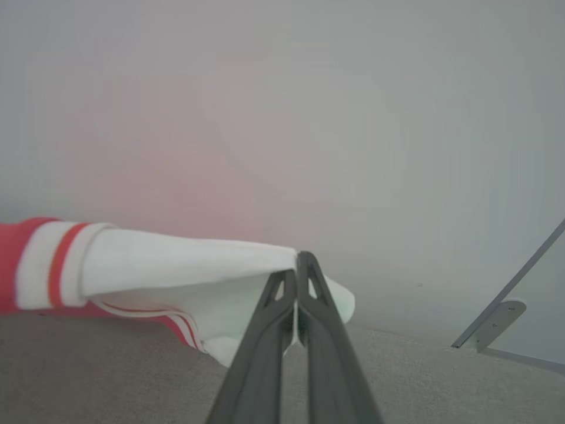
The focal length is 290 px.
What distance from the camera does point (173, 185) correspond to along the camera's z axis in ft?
1.210

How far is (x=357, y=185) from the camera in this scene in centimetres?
32.7

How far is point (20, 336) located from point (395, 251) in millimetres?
424

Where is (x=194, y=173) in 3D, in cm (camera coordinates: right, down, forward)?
(-10.6, -4.6, 35.2)

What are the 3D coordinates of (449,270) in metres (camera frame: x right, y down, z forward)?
(0.223, 0.078, 0.384)

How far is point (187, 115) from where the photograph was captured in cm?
30.8

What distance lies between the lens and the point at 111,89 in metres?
0.305

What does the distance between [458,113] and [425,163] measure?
2.19 inches

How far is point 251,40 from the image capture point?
25.5 centimetres

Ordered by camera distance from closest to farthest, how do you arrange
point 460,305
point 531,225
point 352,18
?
point 352,18 → point 531,225 → point 460,305

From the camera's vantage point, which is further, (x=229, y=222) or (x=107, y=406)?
(x=229, y=222)

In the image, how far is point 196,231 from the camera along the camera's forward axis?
0.409m

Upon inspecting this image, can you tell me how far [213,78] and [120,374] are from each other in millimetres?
287

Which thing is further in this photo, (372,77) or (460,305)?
(460,305)

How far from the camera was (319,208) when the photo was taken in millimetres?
355

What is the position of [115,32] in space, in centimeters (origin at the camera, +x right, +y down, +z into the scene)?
(-15.4, -16.6, 26.7)

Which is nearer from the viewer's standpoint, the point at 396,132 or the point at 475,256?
the point at 396,132

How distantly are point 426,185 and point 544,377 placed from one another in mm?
249

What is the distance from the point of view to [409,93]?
26.1cm

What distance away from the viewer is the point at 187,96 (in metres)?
0.296

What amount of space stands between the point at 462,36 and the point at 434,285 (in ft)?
1.016

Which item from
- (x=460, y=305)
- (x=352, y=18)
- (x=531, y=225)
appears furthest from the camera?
(x=460, y=305)

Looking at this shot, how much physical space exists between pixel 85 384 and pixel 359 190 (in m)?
0.324
